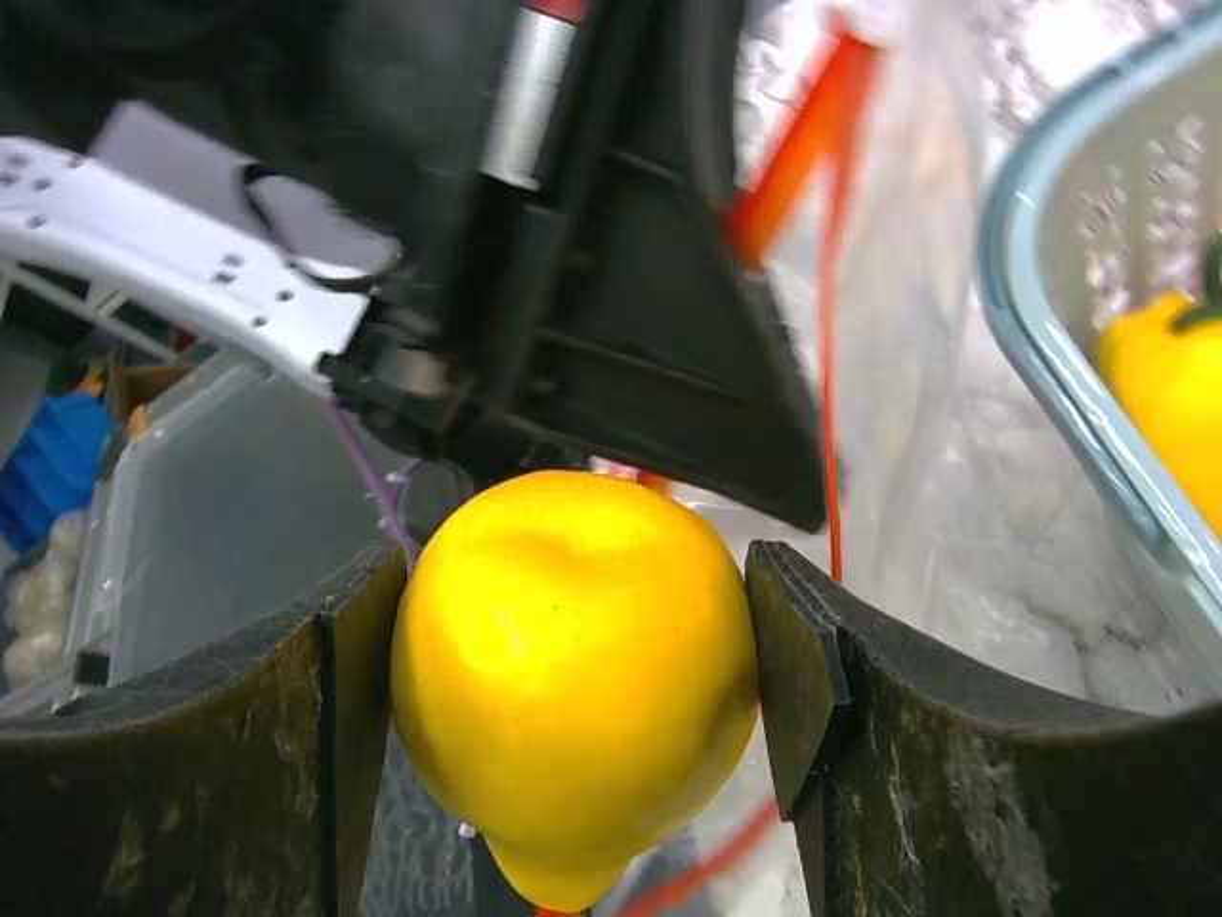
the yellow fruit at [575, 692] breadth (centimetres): 6.4
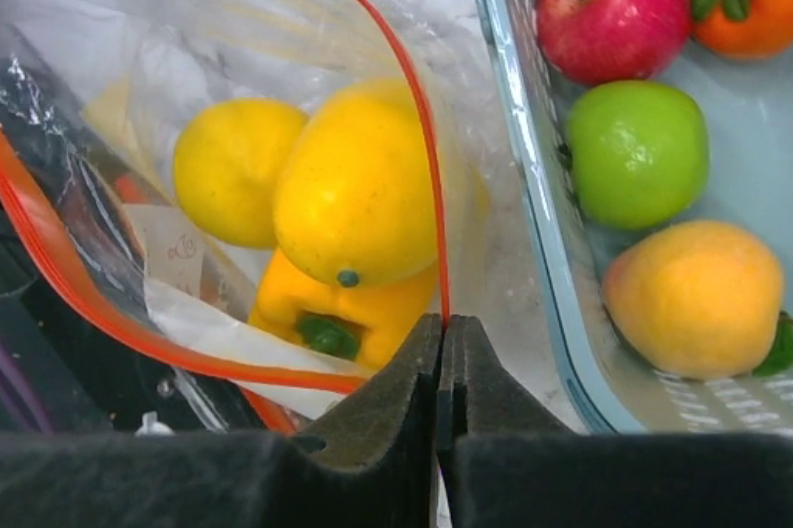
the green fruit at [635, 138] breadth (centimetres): 6.6
